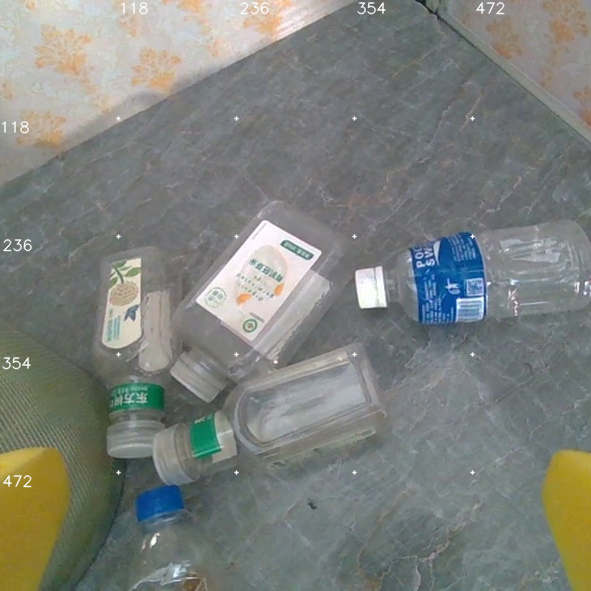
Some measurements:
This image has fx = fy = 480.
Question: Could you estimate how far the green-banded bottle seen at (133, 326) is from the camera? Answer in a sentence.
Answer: The distance from the camera to the green-banded bottle seen at (133, 326) is 14.3 in.

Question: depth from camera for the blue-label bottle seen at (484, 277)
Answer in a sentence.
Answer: The estimated depth of the blue-label bottle seen at (484, 277) from the camera is 12.8 in.

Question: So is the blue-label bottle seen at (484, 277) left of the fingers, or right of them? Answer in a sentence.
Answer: In this image, the blue-label bottle seen at (484, 277) sits on the gripper's right.

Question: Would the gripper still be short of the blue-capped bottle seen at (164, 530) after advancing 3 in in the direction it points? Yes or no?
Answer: Yes

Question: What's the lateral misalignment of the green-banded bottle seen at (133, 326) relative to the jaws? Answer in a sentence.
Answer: Relative to the jaws, the side-to-side position of the green-banded bottle seen at (133, 326) is 5.1 in to the left.

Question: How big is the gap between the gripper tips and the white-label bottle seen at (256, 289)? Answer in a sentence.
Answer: The white-label bottle seen at (256, 289) is located 10.8 in from the end effector's fingertips.

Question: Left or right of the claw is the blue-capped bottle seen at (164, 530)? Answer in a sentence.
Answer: Horizontally, the blue-capped bottle seen at (164, 530) is offset from the gripper to the left.

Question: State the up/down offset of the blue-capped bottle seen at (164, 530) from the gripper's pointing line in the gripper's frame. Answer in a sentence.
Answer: In the end effector frame, the vertical misalignment between the approach axis and the blue-capped bottle seen at (164, 530) is 8.2 in down.

